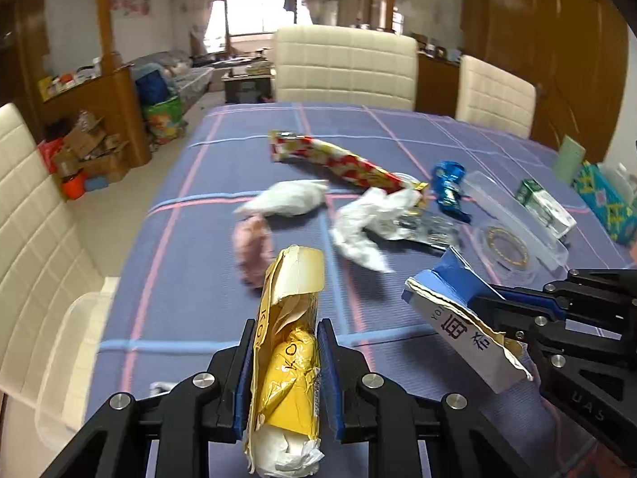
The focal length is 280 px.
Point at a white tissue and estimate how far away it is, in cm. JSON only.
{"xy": [288, 198], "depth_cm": 23.8}
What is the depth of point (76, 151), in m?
1.547
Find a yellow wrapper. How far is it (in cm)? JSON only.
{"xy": [288, 398], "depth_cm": 8.7}
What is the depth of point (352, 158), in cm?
26.7
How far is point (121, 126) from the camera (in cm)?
170.0
